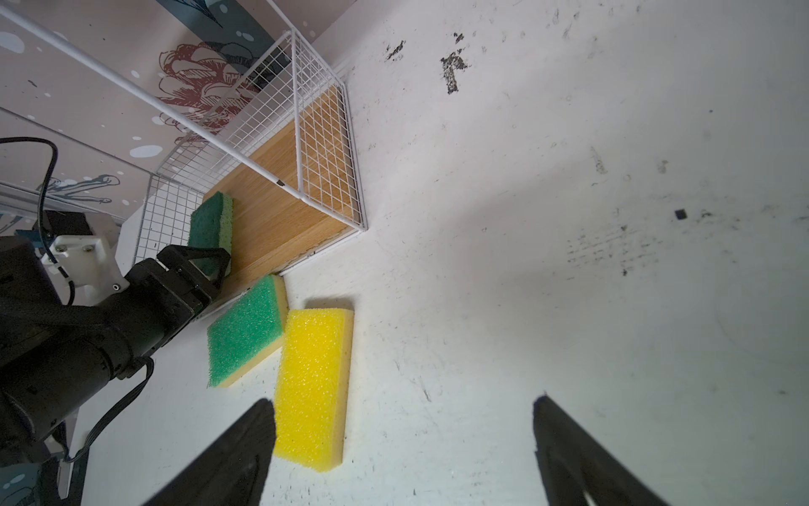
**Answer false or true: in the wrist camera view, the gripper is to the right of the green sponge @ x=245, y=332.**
True.

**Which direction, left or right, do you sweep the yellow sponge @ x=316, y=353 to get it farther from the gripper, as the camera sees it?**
Left.

